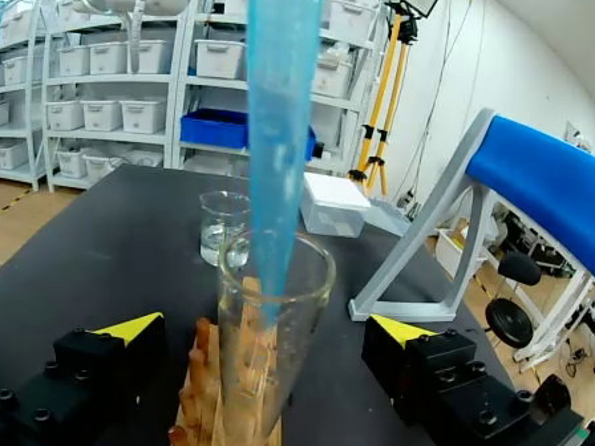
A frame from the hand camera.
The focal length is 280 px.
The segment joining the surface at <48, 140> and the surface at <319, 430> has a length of 2.537 meters.
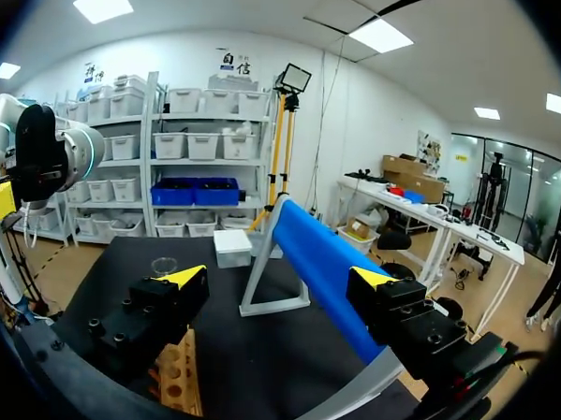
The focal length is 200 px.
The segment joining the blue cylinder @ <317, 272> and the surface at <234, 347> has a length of 0.256 meters.
